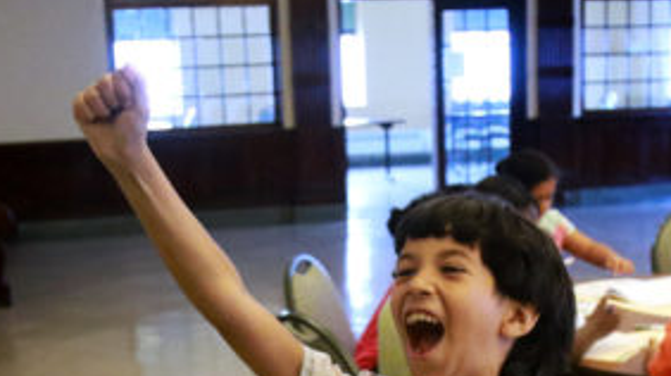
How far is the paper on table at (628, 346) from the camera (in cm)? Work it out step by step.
Endpoints: (583, 359), (662, 331)
Real size ≈ 23.5 cm
Size in the image = √((662 - 583)² + (359 - 331)²) = 84 px
Focal length ≈ 1250 px
Depth = focal length · real size / size in the image = 1250 · 23.5 / 84 = 349.7 cm
